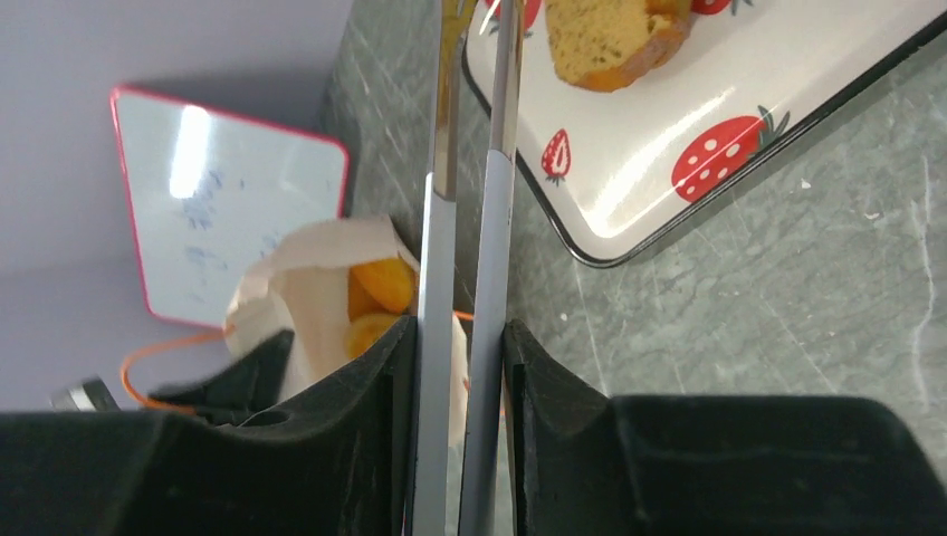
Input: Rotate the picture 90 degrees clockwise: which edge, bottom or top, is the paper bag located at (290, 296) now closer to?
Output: Top
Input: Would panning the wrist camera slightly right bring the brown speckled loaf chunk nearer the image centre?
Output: Yes
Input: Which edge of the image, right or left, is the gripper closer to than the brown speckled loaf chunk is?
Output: Left
